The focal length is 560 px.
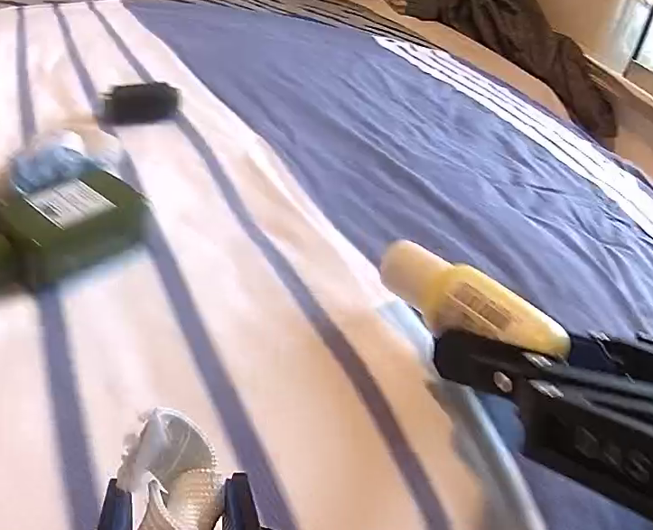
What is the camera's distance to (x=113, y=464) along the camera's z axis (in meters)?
0.148

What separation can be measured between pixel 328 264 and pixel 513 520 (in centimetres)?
14.5

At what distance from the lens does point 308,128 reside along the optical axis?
1.395 ft

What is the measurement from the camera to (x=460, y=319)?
194 millimetres

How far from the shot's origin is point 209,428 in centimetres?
17.0

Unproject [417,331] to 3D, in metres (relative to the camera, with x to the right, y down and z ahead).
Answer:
(0.040, 0.028, 0.241)

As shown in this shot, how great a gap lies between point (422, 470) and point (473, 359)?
1.61 inches

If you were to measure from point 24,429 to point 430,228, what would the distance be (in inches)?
9.94

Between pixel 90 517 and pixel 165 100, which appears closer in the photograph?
pixel 90 517

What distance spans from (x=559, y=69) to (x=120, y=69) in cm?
110.0

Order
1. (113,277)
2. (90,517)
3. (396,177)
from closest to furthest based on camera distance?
(90,517), (113,277), (396,177)

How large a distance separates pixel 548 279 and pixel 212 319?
21.3 cm

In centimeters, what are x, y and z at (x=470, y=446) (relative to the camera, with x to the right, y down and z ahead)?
(5.6, 6.4, 19.5)

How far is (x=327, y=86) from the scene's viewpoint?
55.4 centimetres

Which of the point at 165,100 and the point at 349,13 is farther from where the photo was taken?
the point at 349,13

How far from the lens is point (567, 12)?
129.7 cm

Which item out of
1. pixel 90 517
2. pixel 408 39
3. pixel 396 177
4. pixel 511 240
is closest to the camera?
pixel 90 517

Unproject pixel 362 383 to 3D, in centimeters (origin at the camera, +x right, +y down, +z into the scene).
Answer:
(1.4, 4.3, 20.5)

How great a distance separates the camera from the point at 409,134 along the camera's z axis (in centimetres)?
50.2

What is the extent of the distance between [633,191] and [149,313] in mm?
707

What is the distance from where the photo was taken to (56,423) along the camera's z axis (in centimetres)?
15.4

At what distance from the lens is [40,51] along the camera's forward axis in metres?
0.489

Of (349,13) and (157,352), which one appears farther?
(349,13)
